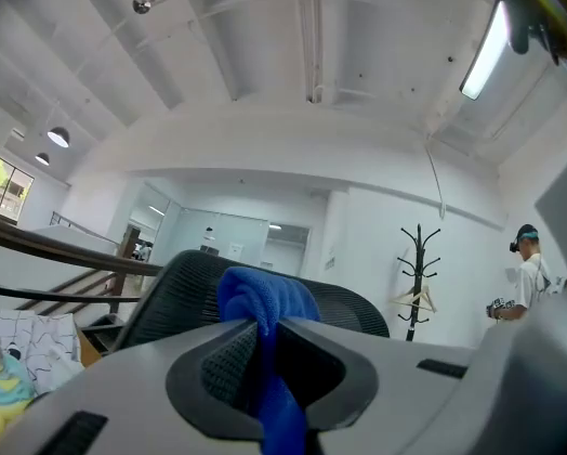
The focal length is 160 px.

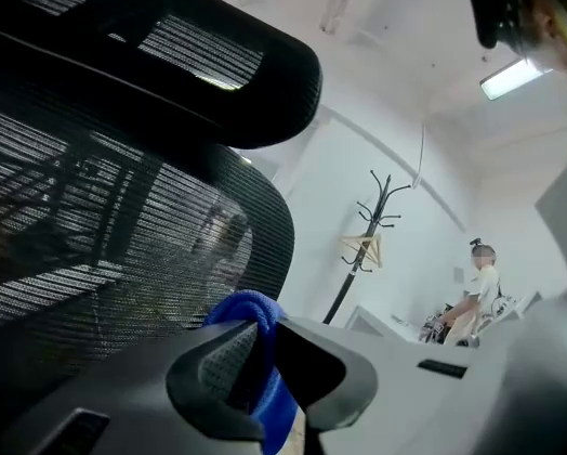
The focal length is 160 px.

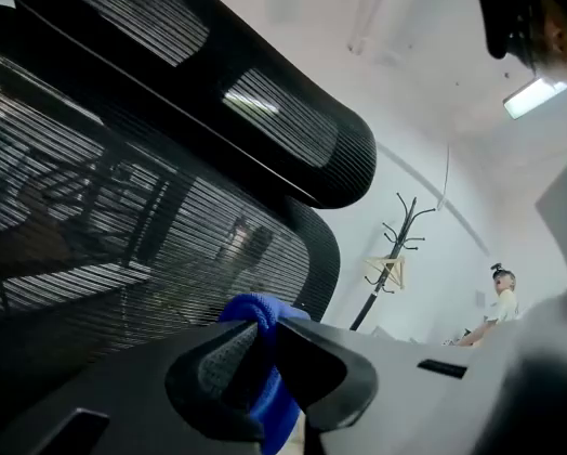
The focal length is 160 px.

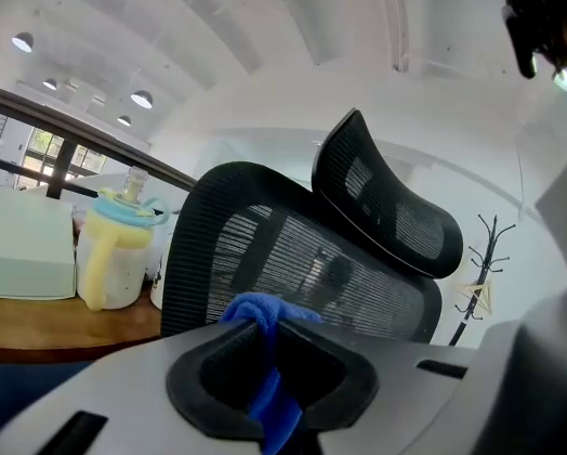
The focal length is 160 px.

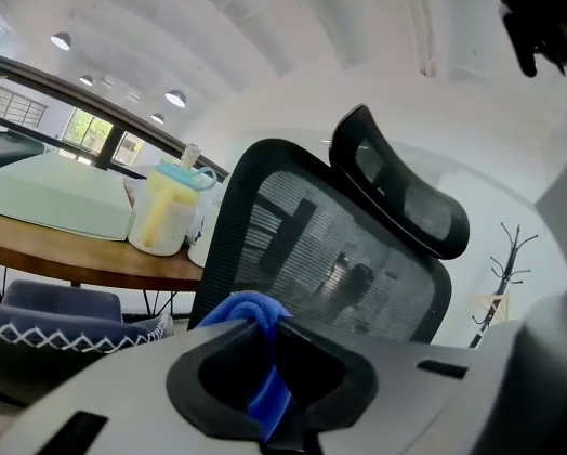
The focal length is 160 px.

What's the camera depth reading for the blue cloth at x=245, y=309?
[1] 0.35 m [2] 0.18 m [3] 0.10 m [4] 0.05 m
3
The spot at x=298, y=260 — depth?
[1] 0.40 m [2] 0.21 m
2
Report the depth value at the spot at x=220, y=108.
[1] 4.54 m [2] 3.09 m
2
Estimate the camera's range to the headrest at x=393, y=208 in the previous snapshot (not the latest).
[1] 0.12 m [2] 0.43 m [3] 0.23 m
3
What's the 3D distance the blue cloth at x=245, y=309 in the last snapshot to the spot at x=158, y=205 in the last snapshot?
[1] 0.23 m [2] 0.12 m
1
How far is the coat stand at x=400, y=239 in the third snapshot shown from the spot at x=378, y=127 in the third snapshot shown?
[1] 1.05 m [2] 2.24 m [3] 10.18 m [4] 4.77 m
1
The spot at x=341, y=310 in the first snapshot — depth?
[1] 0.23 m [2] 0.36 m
1
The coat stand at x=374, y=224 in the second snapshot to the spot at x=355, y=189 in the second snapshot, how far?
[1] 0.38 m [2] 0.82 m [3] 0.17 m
1
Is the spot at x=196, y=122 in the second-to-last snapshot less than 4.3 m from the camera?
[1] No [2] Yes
2
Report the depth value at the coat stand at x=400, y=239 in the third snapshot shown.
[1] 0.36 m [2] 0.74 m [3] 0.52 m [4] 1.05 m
4
